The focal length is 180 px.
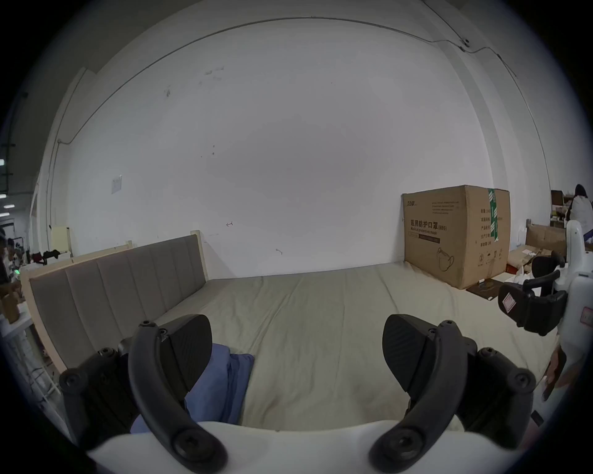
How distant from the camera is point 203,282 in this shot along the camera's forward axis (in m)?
1.114

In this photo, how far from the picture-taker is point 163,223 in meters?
1.169

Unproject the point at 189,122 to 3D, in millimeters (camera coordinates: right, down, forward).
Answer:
(-886, -954, 1059)

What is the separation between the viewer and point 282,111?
1.043 m

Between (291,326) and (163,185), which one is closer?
(291,326)

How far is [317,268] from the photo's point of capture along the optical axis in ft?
3.903

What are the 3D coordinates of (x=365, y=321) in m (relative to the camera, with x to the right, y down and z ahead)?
(0.243, 0.297, 0.548)

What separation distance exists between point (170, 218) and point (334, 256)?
129.4 cm

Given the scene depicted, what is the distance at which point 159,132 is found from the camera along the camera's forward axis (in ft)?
3.497

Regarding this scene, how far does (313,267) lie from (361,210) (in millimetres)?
507

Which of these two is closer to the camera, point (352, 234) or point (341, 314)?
point (341, 314)

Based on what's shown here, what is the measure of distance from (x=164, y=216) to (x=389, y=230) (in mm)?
1738

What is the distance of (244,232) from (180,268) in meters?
0.486

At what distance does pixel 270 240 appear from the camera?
1172 millimetres

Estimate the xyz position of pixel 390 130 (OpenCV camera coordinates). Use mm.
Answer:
(700, -800, 1029)

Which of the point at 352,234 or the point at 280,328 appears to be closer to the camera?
the point at 280,328

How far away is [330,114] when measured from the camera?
1034 mm

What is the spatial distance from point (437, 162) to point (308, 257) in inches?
51.80

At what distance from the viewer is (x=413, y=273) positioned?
880 mm

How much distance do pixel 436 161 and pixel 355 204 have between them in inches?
33.21

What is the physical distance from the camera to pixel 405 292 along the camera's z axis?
0.690 m
